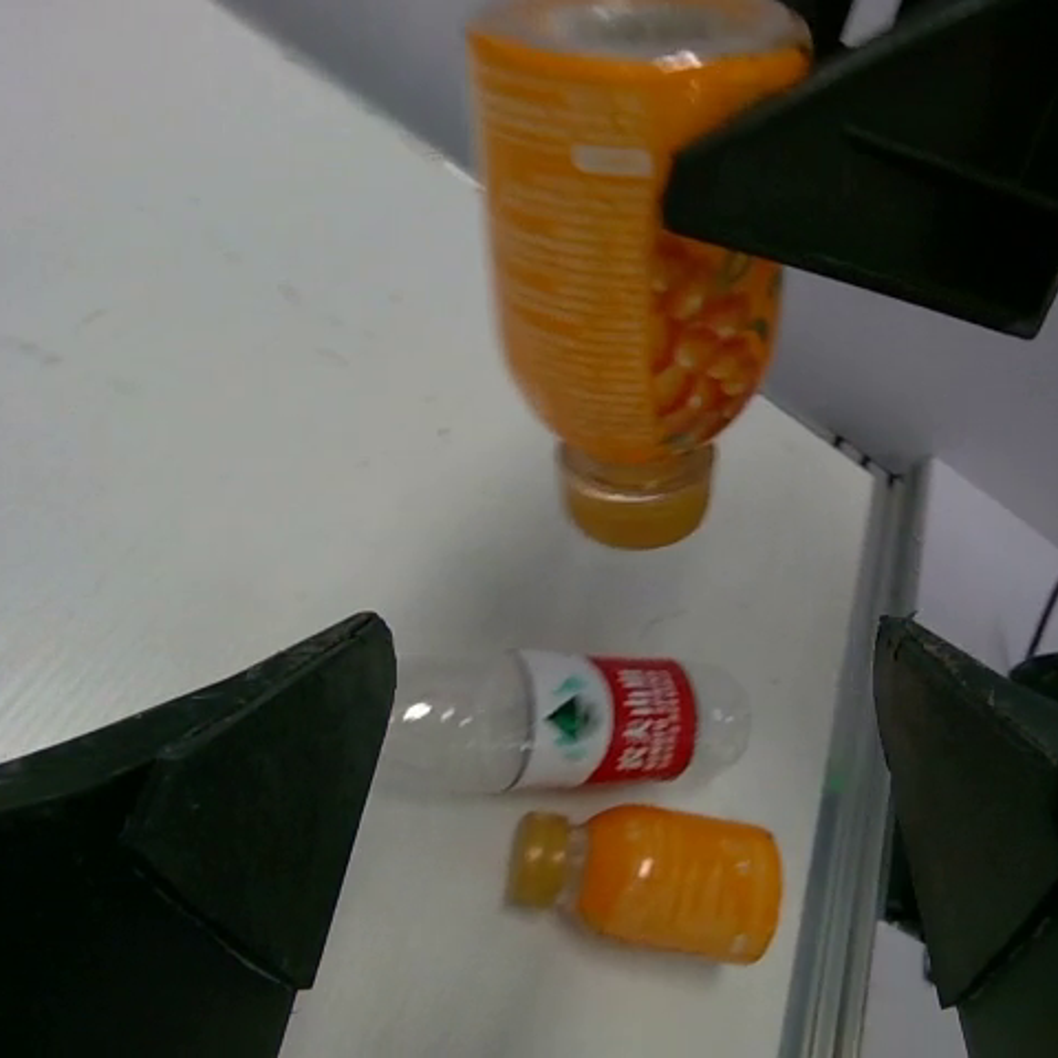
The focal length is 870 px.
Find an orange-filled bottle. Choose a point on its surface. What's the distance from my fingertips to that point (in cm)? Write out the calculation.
Where the fingertips would meet: at (628, 634), depth: about 14.9 cm
Orange-filled bottle: at (635, 329), depth: about 16.6 cm
Ahead = object depth - fingertip depth = 16.6 - 14.9 = 1.7 cm
Right of the fingertips: about 0.1 cm
Down from the fingertips: about -5.7 cm
Straight-line distance = sqrt(ahead^2 + right^2 + down^2) = sqrt(1.7^2 + 0.1^2 + (-5.7)^2) = 5.9 cm
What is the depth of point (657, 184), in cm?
14.7
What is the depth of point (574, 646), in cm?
47.4
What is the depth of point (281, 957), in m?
0.11
